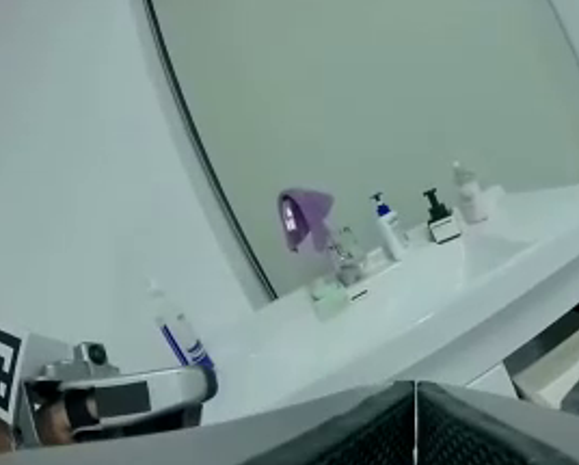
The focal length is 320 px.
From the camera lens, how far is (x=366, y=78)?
1.000 meters

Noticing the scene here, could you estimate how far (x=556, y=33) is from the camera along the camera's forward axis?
910 millimetres

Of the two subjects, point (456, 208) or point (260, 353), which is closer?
point (260, 353)

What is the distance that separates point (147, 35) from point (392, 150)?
0.871m

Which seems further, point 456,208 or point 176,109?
point 176,109

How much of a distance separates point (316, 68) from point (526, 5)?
0.933 m

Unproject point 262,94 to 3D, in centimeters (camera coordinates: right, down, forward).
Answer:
(-10.2, -43.1, 103.3)

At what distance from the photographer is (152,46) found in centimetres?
99.9

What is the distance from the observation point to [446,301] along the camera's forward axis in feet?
1.180

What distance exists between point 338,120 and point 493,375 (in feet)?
2.823

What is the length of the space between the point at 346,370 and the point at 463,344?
0.169 m

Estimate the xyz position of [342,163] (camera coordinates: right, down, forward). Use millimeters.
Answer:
(159, -218, 1021)

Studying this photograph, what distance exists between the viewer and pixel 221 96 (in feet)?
3.433

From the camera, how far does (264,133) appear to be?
103.8cm

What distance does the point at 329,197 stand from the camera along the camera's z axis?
2.676 feet

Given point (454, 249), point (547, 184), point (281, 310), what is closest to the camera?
point (454, 249)

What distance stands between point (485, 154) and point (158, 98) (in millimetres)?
1043

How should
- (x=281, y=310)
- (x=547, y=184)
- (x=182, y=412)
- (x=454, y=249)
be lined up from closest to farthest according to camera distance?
(x=182, y=412)
(x=454, y=249)
(x=281, y=310)
(x=547, y=184)

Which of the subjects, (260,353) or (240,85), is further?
(240,85)

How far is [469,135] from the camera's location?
97.8 centimetres

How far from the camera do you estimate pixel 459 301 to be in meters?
0.353

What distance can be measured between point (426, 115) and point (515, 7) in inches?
26.18

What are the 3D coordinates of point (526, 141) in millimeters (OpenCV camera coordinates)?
(846, -347, 958)
